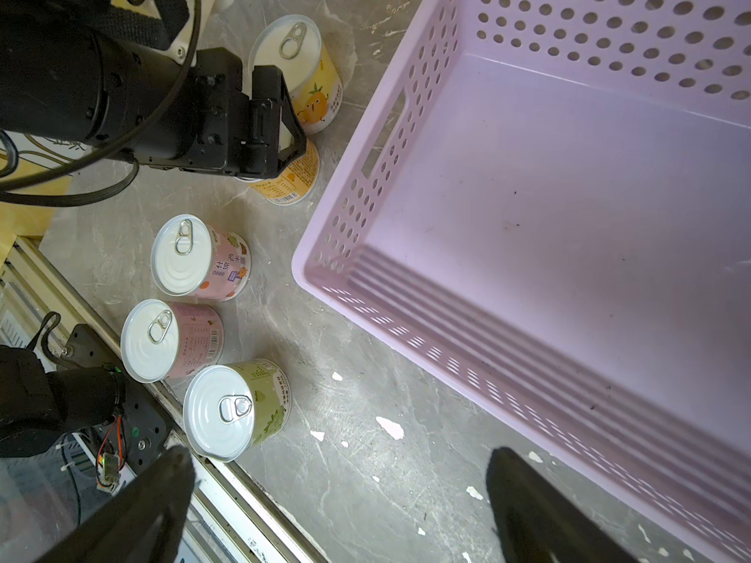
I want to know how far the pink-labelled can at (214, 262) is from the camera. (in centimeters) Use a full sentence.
The distance between the lens and the pink-labelled can at (214, 262) is 29.7 cm.
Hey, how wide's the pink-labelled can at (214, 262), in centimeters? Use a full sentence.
From the image, the width of the pink-labelled can at (214, 262) is estimated at 6.6 cm.
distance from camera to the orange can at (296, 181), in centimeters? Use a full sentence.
The orange can at (296, 181) sits 31.0 cm from the camera.
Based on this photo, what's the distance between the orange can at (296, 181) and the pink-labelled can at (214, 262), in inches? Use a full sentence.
The direct distance between the orange can at (296, 181) and the pink-labelled can at (214, 262) works out to 4.2 in.
